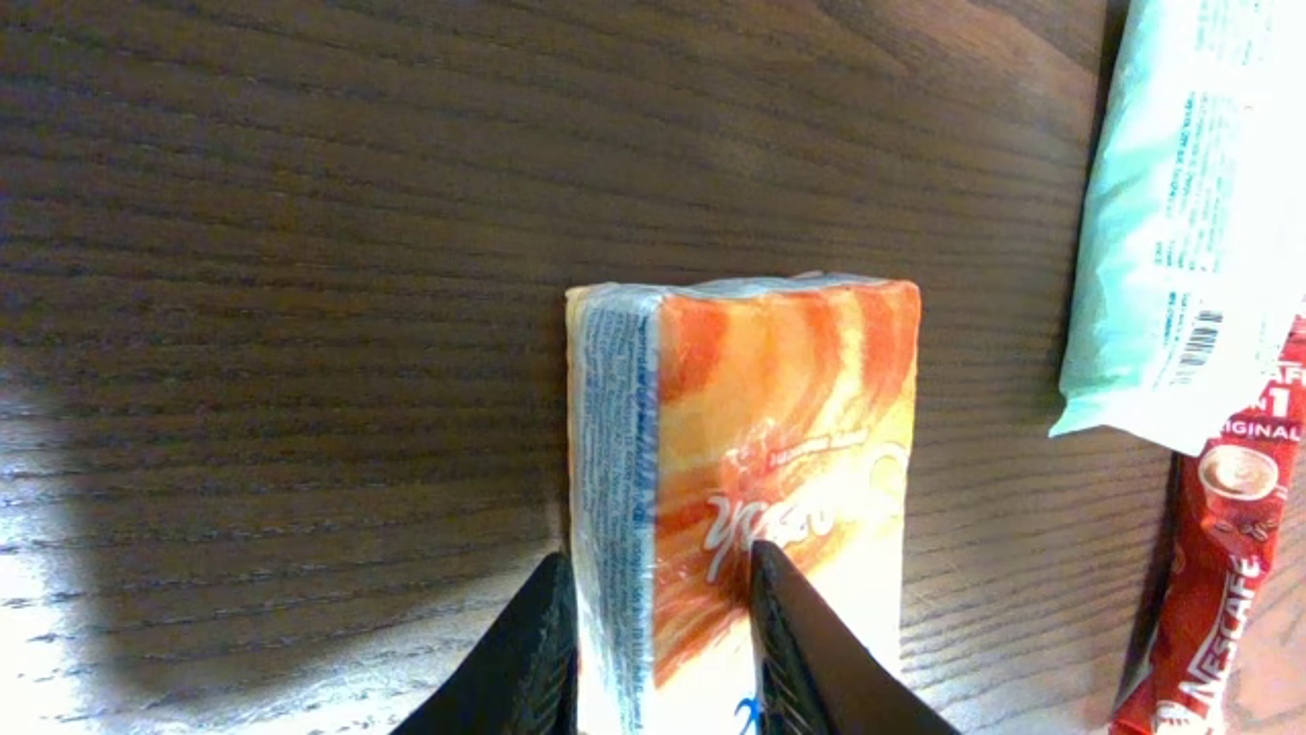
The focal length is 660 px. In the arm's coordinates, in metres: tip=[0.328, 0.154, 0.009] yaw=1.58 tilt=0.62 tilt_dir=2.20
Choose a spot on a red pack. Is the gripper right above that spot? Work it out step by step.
Red pack: at (1235, 480)
Where the gripper would land: (645, 607)
Offset right in the image ~ 0.212 m
Offset up in the image ~ -0.009 m (measured in the arm's xy plane; from this camera angle, the point appears above the landing spot)
Image right, in the arm's axes = (cos(yaw), sin(yaw)) = (cos(1.58), sin(1.58)) = (-0.009, 1.000)
Image up, in the arm's axes = (-sin(yaw), cos(yaw)) = (-1.000, -0.009)
Move = offset right * image right + offset up * image up = 0.212 * (-0.009, 1.000) + (-0.009) * (-1.000, -0.009) = (0.007, 0.212) m
Target = tip + move = (0.328, 0.154) + (0.007, 0.212) = (0.335, 0.366) m
Distance to move = sqrt(0.007**2 + 0.212**2) = 0.212 m
Lined up (within 0.02 m)? 0.212 >= 0.02, so no
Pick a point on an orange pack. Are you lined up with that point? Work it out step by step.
Orange pack: at (741, 380)
Where the gripper would land: (645, 607)
Offset right in the image ~ 0.007 m
Offset up in the image ~ 0.033 m
Image right, in the arm's axes = (cos(yaw), sin(yaw)) = (cos(1.58), sin(1.58)) = (-0.009, 1.000)
Image up, in the arm's axes = (-sin(yaw), cos(yaw)) = (-1.000, -0.009)
Move = offset right * image right + offset up * image up = 0.007 * (-0.009, 1.000) + 0.033 * (-1.000, -0.009) = (-0.033, 0.007) m
Target = tip + move = (0.328, 0.154) + (-0.033, 0.007) = (0.295, 0.161) m
Distance to move = sqrt((-0.033)**2 + 0.007**2) = 0.034 m
Lined up (within 0.02 m)? 0.034 >= 0.02, so no
